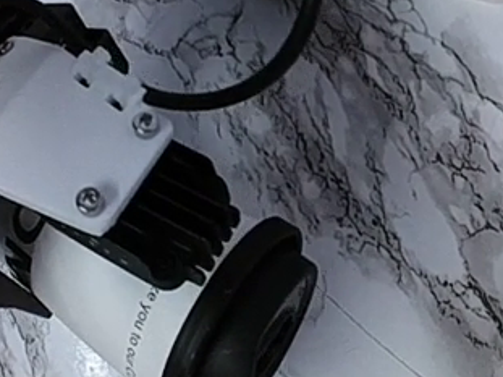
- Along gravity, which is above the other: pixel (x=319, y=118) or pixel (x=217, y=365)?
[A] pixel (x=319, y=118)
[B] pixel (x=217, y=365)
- [B] pixel (x=217, y=365)
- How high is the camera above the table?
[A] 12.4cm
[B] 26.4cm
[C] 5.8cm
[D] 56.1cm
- [B] 26.4cm
